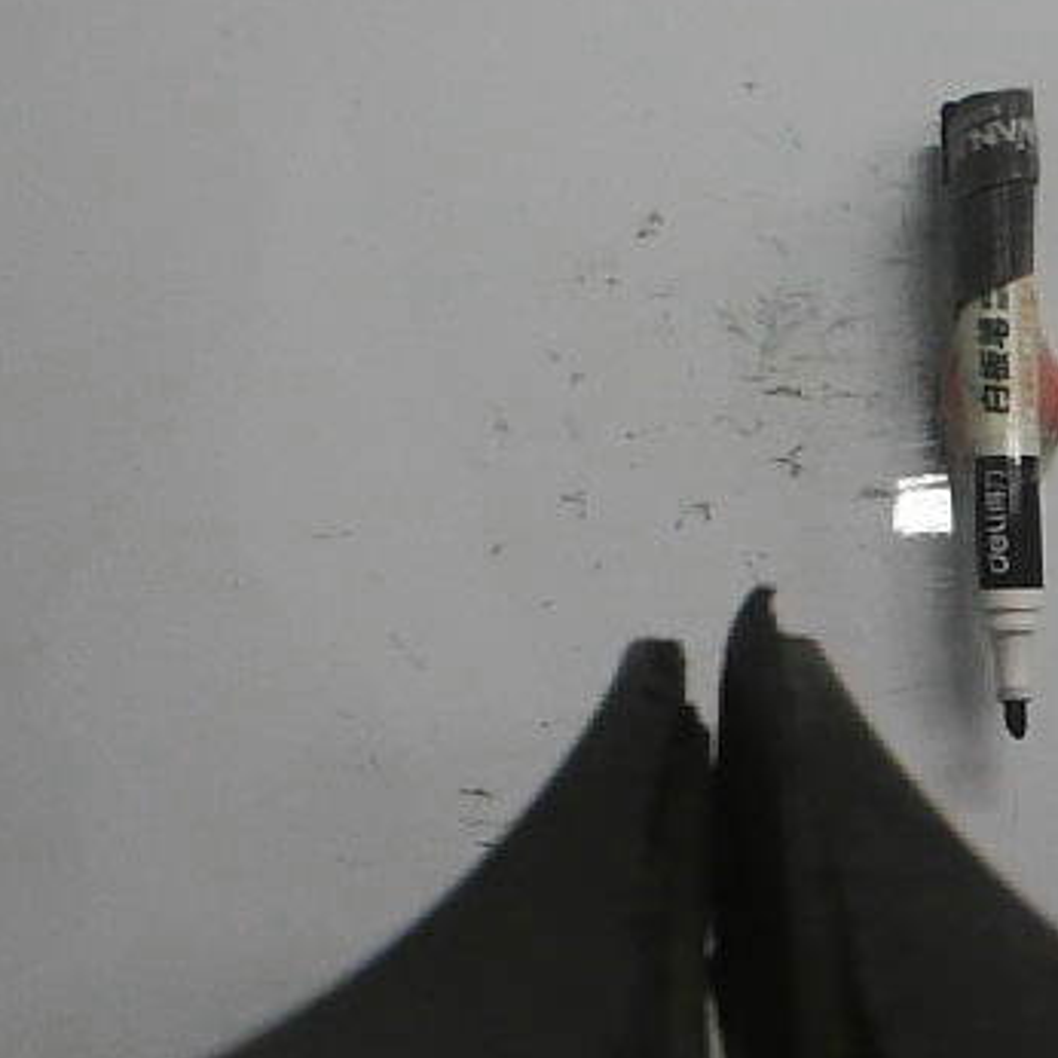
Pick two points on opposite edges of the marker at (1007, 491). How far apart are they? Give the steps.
Real size ≈ 13.6 cm
Endpoints: (1007, 90), (1007, 726)
Apparent size = 726 - 90 = 636 px
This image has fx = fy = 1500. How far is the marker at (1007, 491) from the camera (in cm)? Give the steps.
Depth = focal length * real size / apparent size = 1500 * 13.6 / 636 = 32.1 cm
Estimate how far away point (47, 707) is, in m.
0.340
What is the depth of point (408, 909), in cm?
33.1
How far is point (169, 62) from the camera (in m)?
0.361
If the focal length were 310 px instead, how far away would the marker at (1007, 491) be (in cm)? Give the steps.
Depth = focal length * real size / apparent size = 310 * 13.6 / 636 = 6.6 cm
